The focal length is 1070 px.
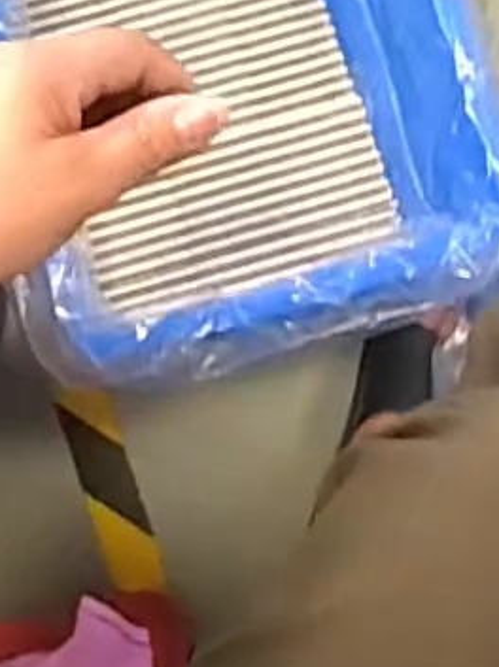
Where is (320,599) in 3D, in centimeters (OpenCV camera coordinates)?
(2.9, 10.9, 44.9)

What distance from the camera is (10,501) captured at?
894 mm

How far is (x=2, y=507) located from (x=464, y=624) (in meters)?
0.558

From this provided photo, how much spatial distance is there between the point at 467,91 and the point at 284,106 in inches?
4.94

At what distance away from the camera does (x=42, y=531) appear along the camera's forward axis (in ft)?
2.993

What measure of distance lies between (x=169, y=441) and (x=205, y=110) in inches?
21.14

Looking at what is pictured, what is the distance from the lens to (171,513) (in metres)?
0.876

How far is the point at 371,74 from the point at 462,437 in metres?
0.410

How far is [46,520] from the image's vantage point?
2.993ft

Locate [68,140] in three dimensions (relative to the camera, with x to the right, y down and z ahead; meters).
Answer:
(-0.060, -0.064, 0.350)

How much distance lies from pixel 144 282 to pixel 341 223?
0.463 feet

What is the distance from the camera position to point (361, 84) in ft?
2.600

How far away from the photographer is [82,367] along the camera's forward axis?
66.8cm

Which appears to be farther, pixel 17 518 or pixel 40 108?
pixel 17 518

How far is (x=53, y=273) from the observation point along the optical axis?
660 millimetres

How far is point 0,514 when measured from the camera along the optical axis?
0.890 m

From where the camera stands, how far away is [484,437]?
17.35 inches

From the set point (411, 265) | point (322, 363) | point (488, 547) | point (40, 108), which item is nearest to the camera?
point (40, 108)

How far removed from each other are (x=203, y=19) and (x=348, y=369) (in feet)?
1.009

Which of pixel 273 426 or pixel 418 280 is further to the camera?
pixel 273 426

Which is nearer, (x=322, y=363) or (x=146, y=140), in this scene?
(x=146, y=140)

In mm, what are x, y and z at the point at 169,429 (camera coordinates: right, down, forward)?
(-65, 78, 873)

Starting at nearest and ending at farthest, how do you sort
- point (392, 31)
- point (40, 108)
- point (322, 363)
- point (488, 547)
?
1. point (40, 108)
2. point (488, 547)
3. point (392, 31)
4. point (322, 363)
